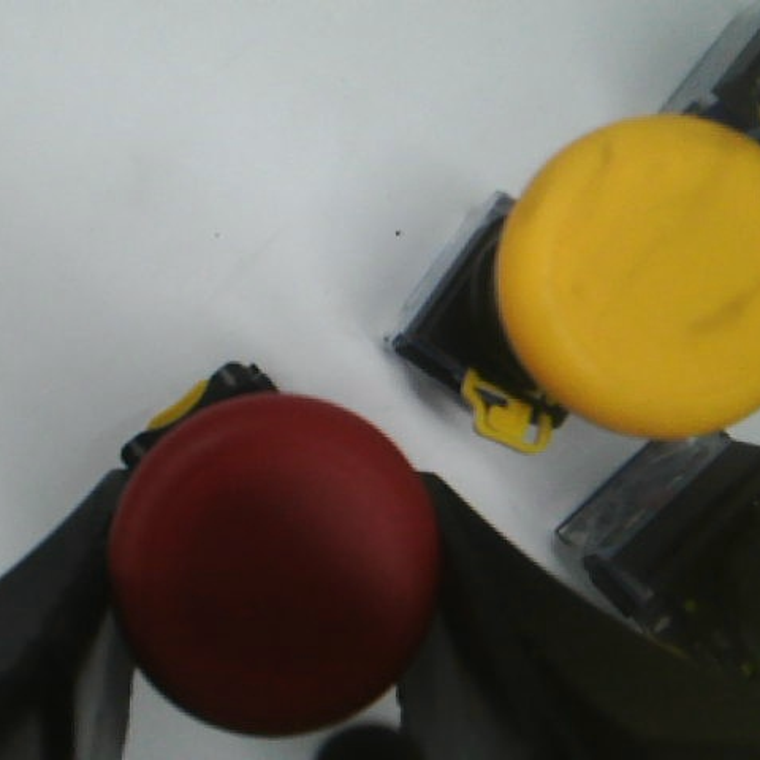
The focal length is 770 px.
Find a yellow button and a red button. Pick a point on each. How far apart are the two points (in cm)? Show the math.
Yellow button: at (640, 269), depth ≈ 9.0 cm
Red button: at (276, 561), depth ≈ 9.1 cm
Gap across the image ≈ 5.4 cm
Depth gap = 9.1 - 9.0 = 0.1 cm
Straight-line distance = sqrt(gap across the image^2 + depth gap^2) = sqrt(5.4^2 + 0.1^2) = 5.4 cm
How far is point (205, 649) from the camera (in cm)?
9.0
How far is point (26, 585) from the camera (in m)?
0.085
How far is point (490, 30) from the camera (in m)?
0.167
